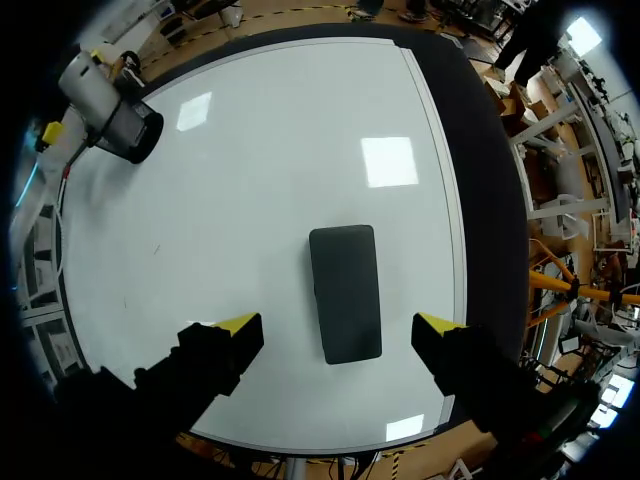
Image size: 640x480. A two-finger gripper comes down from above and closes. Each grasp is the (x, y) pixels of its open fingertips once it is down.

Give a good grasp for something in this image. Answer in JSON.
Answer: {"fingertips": [[304, 294], [384, 286]]}

